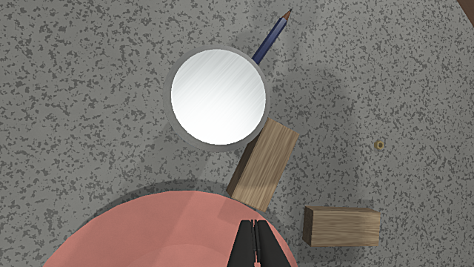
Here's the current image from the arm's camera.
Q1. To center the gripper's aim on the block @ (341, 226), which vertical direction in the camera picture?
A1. down

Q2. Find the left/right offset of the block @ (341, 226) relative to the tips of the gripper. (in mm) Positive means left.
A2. -102

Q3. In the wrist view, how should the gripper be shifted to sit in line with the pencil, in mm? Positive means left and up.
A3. (-24, 140)

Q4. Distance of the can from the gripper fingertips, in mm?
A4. 96

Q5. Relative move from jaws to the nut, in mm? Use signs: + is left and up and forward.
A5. (-167, 15, 137)

